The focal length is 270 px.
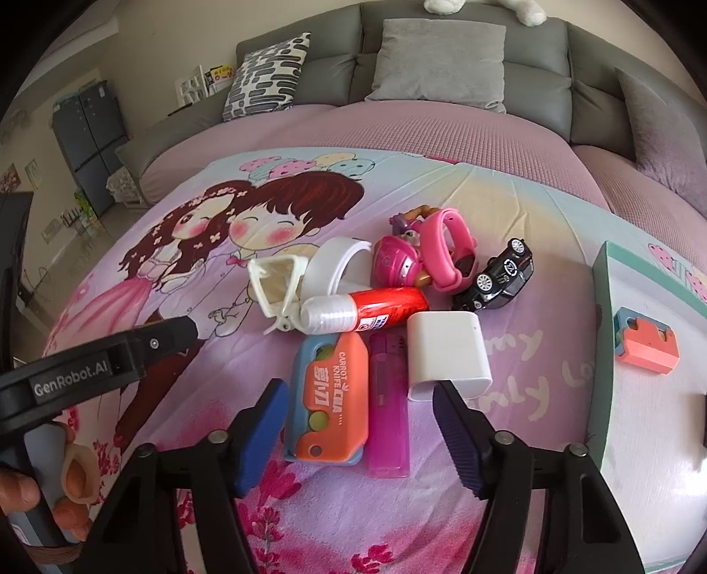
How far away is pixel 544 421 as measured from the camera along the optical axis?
0.378 feet

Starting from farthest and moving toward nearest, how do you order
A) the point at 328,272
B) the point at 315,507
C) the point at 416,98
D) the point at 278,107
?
the point at 278,107
the point at 416,98
the point at 328,272
the point at 315,507

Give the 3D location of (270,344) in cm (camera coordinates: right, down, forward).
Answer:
(-5.6, 2.1, 16.8)

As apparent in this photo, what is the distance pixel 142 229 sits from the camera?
29.8 centimetres

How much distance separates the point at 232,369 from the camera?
0.520 feet

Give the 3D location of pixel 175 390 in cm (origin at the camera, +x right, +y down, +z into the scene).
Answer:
(-12.7, 5.5, 15.2)

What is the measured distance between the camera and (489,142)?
0.357 metres

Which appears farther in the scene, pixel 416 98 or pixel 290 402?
pixel 416 98

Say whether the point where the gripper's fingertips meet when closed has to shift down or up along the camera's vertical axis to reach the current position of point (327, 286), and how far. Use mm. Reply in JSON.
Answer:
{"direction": "up", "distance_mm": 50}

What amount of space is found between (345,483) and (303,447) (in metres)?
0.029

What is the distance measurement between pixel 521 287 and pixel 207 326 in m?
0.221

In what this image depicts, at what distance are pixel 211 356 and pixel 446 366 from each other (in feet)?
0.489

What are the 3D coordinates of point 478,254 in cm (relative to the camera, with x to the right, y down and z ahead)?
(9.2, -4.4, 19.2)

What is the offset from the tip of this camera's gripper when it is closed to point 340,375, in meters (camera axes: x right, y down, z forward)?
(-0.010, -0.005, 0.001)

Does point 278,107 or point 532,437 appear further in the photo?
point 278,107

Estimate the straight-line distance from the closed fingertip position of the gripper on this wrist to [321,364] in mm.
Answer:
23

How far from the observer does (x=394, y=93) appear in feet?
1.887

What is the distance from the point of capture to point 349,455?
10.6 cm

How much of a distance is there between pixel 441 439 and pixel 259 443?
0.090 meters

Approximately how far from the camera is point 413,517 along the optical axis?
10.0 cm

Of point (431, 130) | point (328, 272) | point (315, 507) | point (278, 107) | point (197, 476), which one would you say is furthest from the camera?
point (278, 107)

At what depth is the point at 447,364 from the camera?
0.122 meters

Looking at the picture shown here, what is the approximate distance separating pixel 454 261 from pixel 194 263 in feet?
0.783

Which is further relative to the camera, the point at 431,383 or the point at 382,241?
the point at 382,241

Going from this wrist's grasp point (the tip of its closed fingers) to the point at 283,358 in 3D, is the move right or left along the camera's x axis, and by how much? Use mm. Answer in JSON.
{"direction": "left", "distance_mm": 47}

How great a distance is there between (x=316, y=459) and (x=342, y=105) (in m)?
1.109

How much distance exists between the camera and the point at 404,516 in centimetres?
10.1
